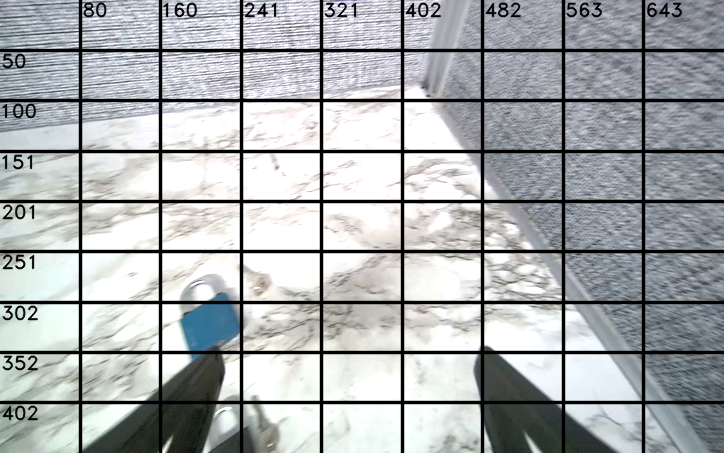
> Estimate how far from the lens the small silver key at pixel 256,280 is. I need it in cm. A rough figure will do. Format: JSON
{"answer_cm": 27}
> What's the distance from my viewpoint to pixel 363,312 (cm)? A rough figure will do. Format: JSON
{"answer_cm": 26}
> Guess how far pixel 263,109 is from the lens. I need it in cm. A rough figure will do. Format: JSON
{"answer_cm": 44}
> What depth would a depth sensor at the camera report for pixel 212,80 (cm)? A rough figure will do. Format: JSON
{"answer_cm": 45}
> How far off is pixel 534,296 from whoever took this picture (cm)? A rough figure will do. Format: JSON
{"answer_cm": 27}
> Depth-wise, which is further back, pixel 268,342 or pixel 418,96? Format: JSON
{"answer": "pixel 418,96"}
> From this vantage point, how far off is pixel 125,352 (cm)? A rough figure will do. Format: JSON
{"answer_cm": 23}
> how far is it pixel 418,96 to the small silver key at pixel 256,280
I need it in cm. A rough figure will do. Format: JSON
{"answer_cm": 42}
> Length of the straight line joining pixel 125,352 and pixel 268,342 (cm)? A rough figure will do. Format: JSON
{"answer_cm": 13}
